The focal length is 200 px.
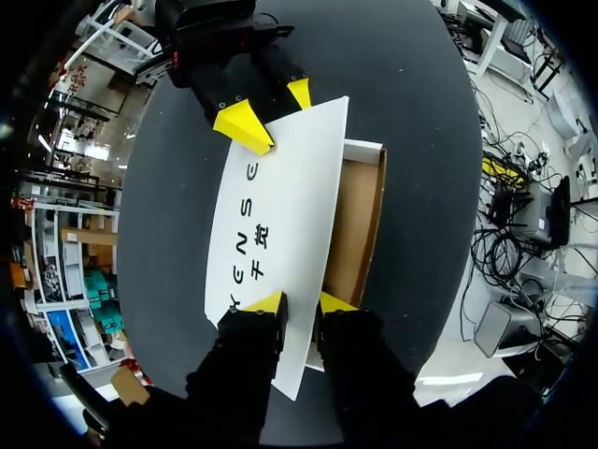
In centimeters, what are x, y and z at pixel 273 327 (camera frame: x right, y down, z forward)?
(-1.1, 4.5, 7.2)

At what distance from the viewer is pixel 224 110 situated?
0.096 m

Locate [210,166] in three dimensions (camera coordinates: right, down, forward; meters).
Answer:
(-0.119, -0.070, 0.235)

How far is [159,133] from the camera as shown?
301 millimetres

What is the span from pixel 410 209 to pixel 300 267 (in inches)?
4.79

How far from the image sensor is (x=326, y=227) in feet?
0.293

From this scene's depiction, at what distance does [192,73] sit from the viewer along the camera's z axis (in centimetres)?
8.8

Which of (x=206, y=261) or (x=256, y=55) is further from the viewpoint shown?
(x=206, y=261)

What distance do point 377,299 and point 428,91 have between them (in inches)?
9.03

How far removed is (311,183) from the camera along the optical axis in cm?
9.4

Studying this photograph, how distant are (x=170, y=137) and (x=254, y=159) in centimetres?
27.7

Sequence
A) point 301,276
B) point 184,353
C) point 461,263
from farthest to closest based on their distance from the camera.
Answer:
point 184,353, point 461,263, point 301,276

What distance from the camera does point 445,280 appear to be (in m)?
0.143

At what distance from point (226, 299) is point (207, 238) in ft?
0.367

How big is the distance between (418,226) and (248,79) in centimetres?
28.8

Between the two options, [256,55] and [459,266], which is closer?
[256,55]

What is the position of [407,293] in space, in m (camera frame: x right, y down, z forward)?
(0.099, 0.068, 0.155)

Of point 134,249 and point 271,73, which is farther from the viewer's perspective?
point 134,249

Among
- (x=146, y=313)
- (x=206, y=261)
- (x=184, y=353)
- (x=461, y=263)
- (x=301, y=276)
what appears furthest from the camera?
(x=146, y=313)

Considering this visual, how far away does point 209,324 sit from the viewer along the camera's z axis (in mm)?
227

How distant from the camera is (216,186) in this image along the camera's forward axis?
9.04 inches

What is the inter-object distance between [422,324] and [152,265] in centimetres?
41.2

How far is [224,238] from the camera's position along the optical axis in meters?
0.150
